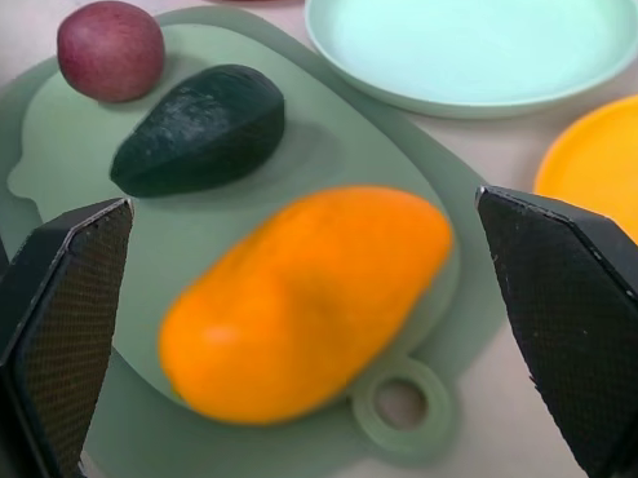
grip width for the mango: 2.3 inches
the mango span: 4.3 inches
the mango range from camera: 6.2 inches
